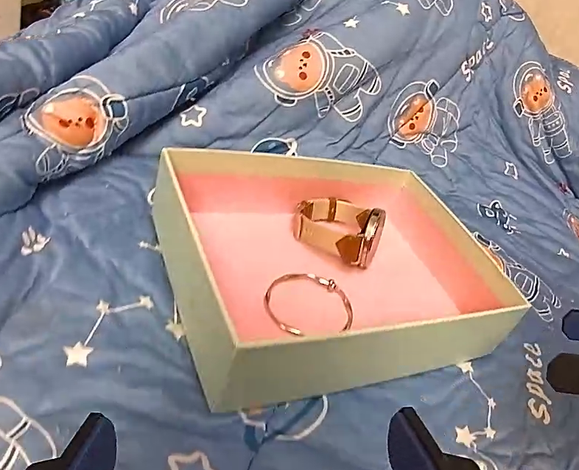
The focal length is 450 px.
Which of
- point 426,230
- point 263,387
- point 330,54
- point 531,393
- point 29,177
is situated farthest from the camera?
point 330,54

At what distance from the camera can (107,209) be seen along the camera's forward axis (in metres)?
0.264

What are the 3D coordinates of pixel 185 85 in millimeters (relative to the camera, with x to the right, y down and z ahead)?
(-77, -116, 326)

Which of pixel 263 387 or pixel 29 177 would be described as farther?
pixel 29 177

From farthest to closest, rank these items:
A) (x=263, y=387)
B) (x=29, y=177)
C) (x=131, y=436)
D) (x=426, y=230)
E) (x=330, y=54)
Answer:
(x=330, y=54), (x=426, y=230), (x=29, y=177), (x=263, y=387), (x=131, y=436)

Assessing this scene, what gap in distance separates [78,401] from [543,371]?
299 mm

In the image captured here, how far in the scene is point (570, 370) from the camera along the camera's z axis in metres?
0.169

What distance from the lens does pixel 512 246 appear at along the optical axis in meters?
0.419

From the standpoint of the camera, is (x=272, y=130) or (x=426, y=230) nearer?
(x=426, y=230)

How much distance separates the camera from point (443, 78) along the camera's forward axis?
0.441m

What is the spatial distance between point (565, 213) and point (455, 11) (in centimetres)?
29.5

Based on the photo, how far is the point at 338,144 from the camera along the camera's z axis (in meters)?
0.409

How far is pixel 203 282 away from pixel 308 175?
14.9cm

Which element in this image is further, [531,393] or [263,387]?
[531,393]

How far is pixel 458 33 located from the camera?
0.425 metres

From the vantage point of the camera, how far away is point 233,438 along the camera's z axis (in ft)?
0.582

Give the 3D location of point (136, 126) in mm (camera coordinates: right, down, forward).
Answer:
(-107, -80, 304)

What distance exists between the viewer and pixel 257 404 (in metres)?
0.192

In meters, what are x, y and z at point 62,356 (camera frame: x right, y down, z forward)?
(-0.098, 0.050, 0.173)

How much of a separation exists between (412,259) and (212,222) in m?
0.155

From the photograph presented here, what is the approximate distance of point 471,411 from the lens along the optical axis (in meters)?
0.233

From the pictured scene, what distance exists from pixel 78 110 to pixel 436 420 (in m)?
0.287

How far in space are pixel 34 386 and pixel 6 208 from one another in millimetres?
111
